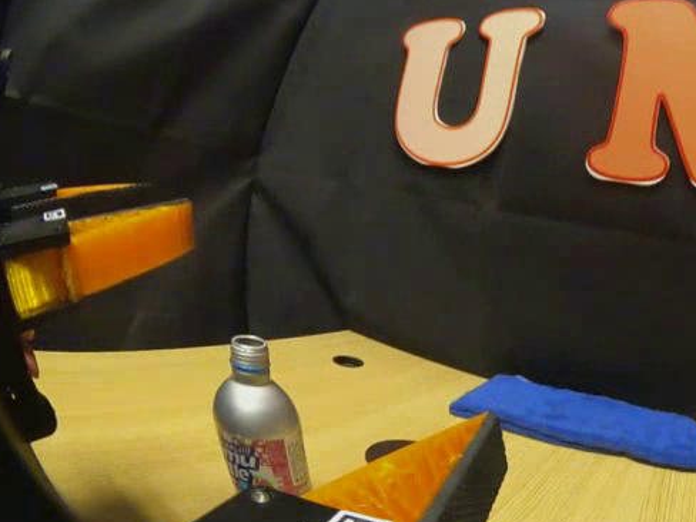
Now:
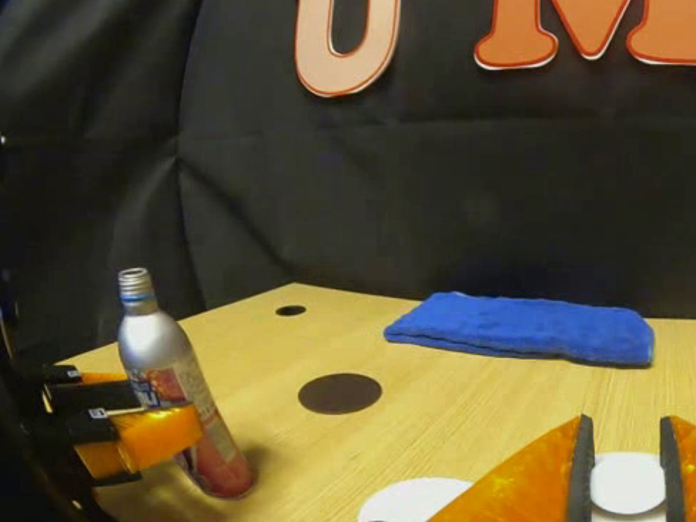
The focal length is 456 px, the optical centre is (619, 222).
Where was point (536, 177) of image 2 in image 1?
[626, 285]
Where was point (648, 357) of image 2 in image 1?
out of view
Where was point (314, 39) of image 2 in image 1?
[419, 100]
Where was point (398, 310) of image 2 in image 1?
[461, 384]
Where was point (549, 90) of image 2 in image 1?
[653, 208]
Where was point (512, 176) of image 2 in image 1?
[602, 280]
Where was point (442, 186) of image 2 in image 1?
[530, 276]
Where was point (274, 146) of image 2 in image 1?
[358, 196]
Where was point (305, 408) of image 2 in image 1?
hidden
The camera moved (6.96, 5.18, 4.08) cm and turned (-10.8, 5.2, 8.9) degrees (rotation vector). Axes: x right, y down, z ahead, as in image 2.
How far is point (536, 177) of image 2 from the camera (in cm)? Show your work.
In image 1: (626, 285)
Lens distortion: too large to triangulate
Depth ≈ 61.3 cm
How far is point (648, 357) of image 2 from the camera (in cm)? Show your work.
In image 1: out of view, so can't triangulate
Depth ≈ 51.1 cm
